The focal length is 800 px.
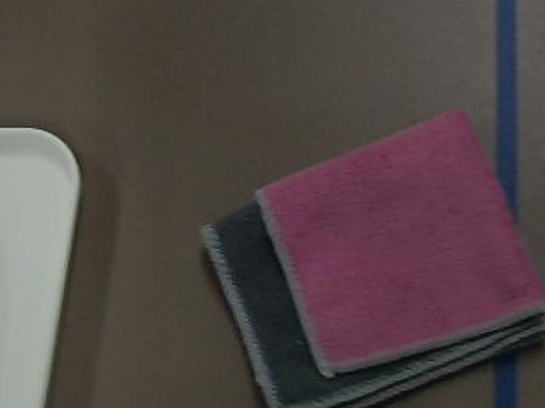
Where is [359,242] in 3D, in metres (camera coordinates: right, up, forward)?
(0.041, -0.018, 0.376)

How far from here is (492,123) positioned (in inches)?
15.78

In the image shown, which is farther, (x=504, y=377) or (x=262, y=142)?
(x=262, y=142)

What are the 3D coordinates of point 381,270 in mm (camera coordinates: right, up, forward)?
(51, -31, 370)

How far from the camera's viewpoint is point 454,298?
0.362 metres

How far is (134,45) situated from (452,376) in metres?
0.240

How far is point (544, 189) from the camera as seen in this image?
0.386 metres

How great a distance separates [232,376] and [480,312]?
11.8 centimetres

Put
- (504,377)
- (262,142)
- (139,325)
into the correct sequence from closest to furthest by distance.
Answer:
(504,377), (139,325), (262,142)

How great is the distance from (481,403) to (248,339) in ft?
0.366

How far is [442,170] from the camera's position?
38.4 cm

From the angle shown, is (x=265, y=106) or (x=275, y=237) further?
(x=265, y=106)

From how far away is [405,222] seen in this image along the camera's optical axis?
377 millimetres

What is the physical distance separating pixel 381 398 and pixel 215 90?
18.1 cm

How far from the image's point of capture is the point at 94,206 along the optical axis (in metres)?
0.410

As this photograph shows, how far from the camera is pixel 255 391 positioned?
1.213ft

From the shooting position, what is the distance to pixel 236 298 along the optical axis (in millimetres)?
379

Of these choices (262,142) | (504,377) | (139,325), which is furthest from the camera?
(262,142)

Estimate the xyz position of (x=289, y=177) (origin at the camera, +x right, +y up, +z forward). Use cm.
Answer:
(0.8, 1.3, 39.1)

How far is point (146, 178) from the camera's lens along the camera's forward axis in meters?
0.411

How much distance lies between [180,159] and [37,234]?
83 mm

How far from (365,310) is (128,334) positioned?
0.377 feet
